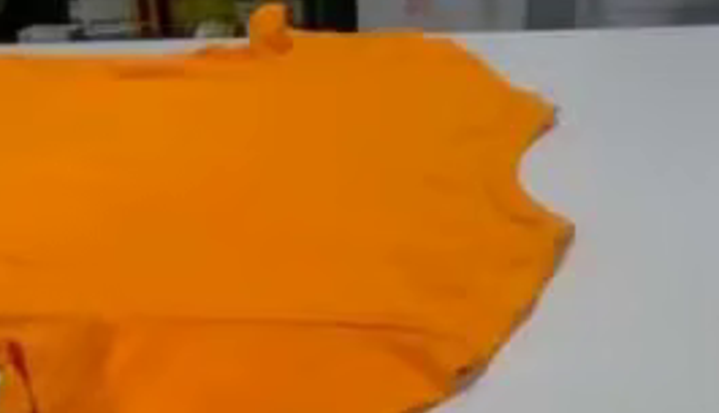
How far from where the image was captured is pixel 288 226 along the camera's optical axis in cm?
46.1

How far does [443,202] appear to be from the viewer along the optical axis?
480mm

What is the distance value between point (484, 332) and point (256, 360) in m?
0.095

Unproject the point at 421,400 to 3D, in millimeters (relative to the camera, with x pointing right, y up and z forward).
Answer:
(22, -74, 340)

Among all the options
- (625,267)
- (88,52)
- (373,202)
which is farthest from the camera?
(88,52)

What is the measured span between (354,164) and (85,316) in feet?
0.652

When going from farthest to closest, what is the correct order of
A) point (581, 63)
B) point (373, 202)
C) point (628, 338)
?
point (581, 63) > point (373, 202) > point (628, 338)

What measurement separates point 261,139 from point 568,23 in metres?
1.585

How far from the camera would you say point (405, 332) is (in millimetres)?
375

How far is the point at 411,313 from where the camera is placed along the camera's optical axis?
0.388 meters

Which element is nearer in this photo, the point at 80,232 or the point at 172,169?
the point at 80,232

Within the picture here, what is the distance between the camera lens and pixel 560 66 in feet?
2.169

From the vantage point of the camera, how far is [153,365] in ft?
1.164

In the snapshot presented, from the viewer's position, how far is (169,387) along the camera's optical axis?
1.121 ft

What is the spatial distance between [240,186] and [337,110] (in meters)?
0.119

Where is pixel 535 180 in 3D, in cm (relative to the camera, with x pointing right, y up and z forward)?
(9.3, 1.3, 50.6)

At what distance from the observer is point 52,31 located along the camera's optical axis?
1964mm

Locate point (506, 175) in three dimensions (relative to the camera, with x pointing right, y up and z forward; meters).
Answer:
(0.077, 0.016, 0.504)

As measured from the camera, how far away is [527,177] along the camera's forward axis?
51.0 centimetres

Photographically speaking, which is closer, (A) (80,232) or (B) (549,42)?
(A) (80,232)

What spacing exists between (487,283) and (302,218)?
0.109 metres

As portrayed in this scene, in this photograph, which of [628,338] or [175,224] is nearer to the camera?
[628,338]

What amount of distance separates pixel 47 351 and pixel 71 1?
1806 mm
